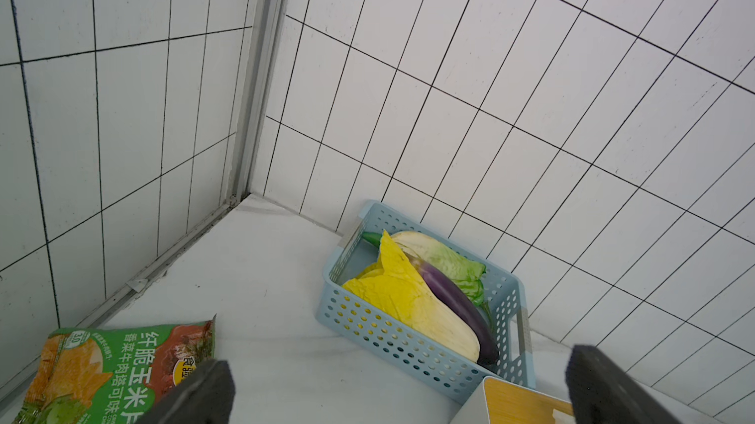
Is the vegetable basket seen at (445, 370) over to the right of my hand? Return JSON.
=> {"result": true}
Quick check: if the gripper pushes 20 centimeters straight ahead, do the fingertips stop short of the green snack bag seen at (106, 374)? Return JSON.
=> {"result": false}
Pretend the robot grabs the vegetable basket seen at (445, 370) and brings it to the green snack bag seen at (106, 374). Does the gripper carry it left or right in the frame? Return JSON.
=> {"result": "left"}
Picture the gripper moving 9 centimeters forward the way it points: would its fingertips end up short of the vegetable basket seen at (445, 370)? Return JSON.
=> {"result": true}
